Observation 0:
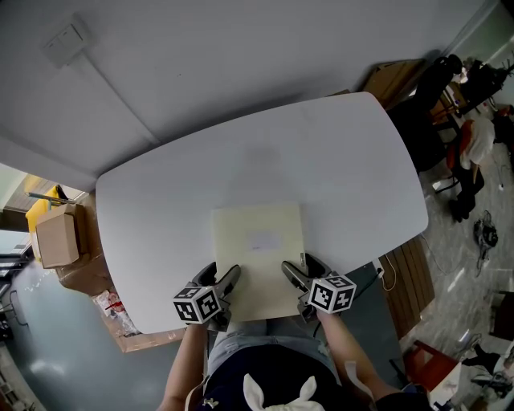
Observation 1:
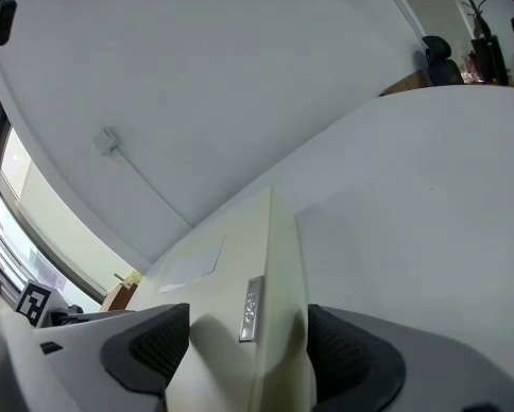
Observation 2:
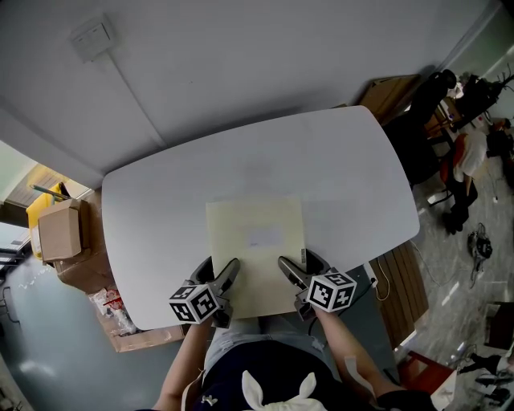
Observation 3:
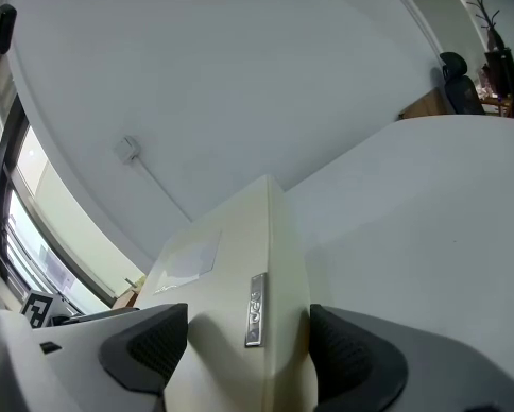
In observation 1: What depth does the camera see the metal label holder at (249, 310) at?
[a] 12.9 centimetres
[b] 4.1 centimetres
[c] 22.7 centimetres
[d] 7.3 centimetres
[d] 7.3 centimetres
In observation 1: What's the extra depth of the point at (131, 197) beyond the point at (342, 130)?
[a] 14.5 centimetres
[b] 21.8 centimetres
[a] 14.5 centimetres
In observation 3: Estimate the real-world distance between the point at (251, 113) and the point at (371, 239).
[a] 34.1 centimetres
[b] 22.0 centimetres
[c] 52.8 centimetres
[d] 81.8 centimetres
[c] 52.8 centimetres
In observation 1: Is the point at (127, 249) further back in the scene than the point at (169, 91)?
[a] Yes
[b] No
[a] Yes
